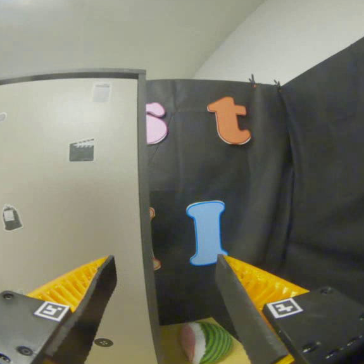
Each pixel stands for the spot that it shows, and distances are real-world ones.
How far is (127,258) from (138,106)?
1.047 feet

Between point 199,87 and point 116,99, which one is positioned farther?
point 199,87

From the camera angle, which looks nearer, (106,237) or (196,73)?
(106,237)

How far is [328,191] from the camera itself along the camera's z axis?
703 millimetres

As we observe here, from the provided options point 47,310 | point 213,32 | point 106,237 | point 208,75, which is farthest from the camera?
point 208,75

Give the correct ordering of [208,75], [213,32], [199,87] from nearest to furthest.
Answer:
[199,87]
[213,32]
[208,75]

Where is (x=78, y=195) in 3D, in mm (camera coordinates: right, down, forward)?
(-165, 26, 302)

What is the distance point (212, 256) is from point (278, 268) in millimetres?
368

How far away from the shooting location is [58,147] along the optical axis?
297 mm

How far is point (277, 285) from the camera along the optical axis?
9.6cm

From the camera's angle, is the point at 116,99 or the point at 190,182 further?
the point at 190,182

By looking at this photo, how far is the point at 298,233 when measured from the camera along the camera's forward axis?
0.819 metres

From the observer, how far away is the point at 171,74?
204.2 cm

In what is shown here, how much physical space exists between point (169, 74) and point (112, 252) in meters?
2.302

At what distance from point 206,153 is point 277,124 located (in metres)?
0.414

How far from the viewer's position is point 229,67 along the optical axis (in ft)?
4.778

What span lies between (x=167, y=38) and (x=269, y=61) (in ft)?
3.283

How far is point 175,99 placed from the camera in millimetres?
893

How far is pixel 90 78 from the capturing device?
1.108ft

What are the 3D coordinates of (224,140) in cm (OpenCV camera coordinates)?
(18.8, -20.5, 88.1)

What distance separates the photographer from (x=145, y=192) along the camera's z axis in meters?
0.352

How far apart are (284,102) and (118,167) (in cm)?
99.6

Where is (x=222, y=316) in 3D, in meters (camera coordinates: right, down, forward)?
(0.206, 0.740, 0.784)
